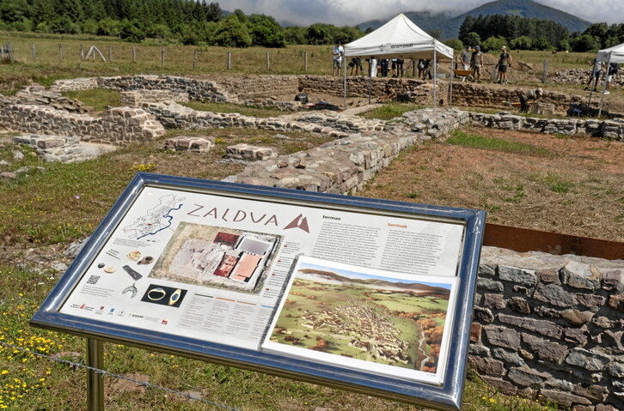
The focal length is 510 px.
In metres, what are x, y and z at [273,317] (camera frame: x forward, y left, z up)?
(2.19, 0.16, -0.48)

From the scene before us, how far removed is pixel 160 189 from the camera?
2.84 meters

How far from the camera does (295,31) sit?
70625 millimetres

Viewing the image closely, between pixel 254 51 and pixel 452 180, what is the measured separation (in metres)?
33.5

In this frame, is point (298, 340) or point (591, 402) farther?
point (591, 402)

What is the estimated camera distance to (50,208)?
7.63 metres

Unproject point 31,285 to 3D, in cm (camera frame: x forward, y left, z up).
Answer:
(522, 285, -81)

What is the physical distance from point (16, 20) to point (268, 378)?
231 ft

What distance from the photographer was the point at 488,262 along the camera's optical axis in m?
3.69

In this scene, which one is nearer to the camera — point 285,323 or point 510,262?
point 285,323

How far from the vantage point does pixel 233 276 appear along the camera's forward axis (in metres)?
2.37

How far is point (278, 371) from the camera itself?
202 centimetres

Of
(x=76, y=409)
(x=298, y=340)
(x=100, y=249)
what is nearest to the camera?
(x=298, y=340)

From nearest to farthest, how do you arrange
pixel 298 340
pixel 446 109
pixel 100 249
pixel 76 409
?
pixel 298 340 < pixel 100 249 < pixel 76 409 < pixel 446 109

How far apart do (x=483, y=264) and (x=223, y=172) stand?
253 inches

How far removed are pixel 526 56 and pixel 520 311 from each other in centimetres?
4127

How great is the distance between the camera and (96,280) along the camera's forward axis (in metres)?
2.44

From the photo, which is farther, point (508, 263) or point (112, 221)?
point (508, 263)

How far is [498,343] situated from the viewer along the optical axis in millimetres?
3811

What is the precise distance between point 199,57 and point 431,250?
3371 centimetres

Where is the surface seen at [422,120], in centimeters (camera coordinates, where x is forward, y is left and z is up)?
(1285, -276, 213)

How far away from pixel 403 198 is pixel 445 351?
5.89 metres

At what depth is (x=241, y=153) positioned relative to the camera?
10320 mm
